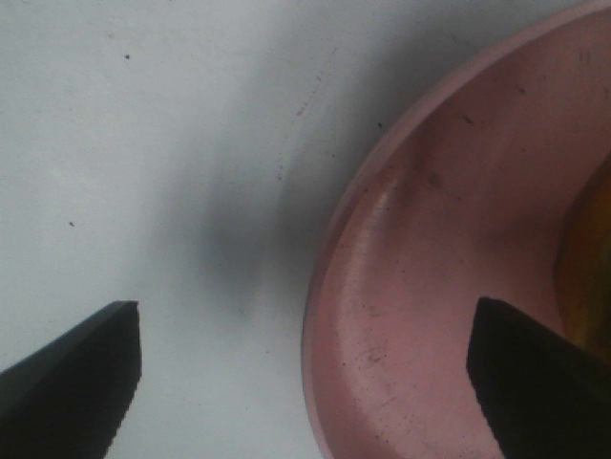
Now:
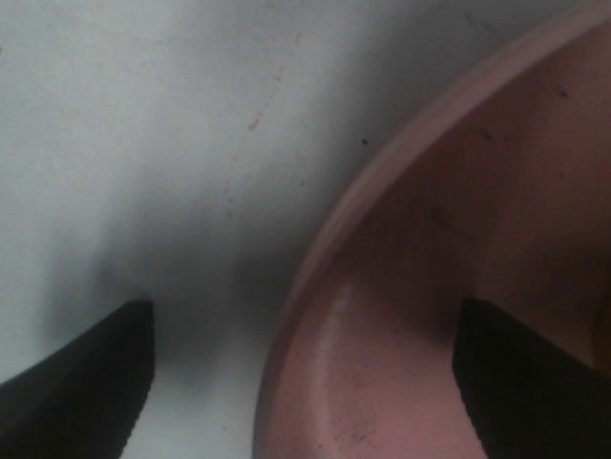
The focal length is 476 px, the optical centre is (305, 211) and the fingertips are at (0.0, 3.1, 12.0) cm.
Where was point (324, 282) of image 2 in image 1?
[350, 229]
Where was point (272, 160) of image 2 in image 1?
[312, 137]
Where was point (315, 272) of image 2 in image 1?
[343, 221]
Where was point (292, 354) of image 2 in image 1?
[325, 284]
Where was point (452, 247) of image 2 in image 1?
[448, 204]
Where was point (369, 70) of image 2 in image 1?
[383, 73]
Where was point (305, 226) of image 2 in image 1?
[334, 188]
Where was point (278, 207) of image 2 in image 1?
[315, 172]
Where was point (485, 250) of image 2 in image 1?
[473, 208]
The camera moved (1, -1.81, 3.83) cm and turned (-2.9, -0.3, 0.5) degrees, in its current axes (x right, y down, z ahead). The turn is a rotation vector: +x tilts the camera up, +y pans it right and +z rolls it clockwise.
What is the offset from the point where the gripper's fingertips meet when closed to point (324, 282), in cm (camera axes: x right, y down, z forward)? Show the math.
In image 1: (350, 229)
Lens distortion: small
With the camera's turn undone = (350, 229) rotated by (2.9, 0.3, -0.5) degrees = (353, 204)
Disparity in y = 204 - 282 = -78 px
Pixels from centre = 204 - 211 = -7 px
Depth = (focal length · move down - pixels from centre · move ahead) / disparity = (476 · (-1.81) - (-7) · 3.83) / (-78) = (-861.56 - (-26.81)) / (-78) = -834.75 / (-78) = 10.7 cm
Right of the camera = (x - centre x) · depth / focal length = (324 - 305) · 10.7 / 476 = 0.4 cm
Down from the camera = (y - centre y) · depth / focal length = (282 - 211) · 10.7 / 476 = 1.6 cm
From the fingertips = (right, down, depth) - fingertips = (0.4, 1.6, 10.7) - (0.0, 3.1, 12.0) = (0.4, -1.5, -1.3) cm
If I closed now, would that point be between the fingertips? no
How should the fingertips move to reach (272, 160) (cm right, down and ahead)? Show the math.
In image 1: (312, 137)
Lens distortion: small
With the camera's turn undone = (312, 137) rotated by (2.9, 0.3, -0.5) degrees = (314, 112)
Disparity in y = 112 - 160 = -48 px
Pixels from centre = 112 - 211 = -99 px
Depth = (focal length · move down - pixels from centre · move ahead) / disparity = (476 · (-1.81) - (-99) · 3.83) / (-48) = (-861.56 - (-379.17)) / (-48) = -482.39 / (-48) = 10.0 cm
Right of the camera = (x - centre x) · depth / focal length = (272 - 305) · 10.0 / 476 = -0.7 cm
Down from the camera = (y - centre y) · depth / focal length = (160 - 211) · 10.0 / 476 = -1.1 cm
From the fingertips = (right, down, depth) - fingertips = (-0.7, -1.1, 10.0) - (0.0, 3.1, 12.0) = (-0.7, -4.2, -2.0) cm
If I closed now, would that point be between the fingertips? no
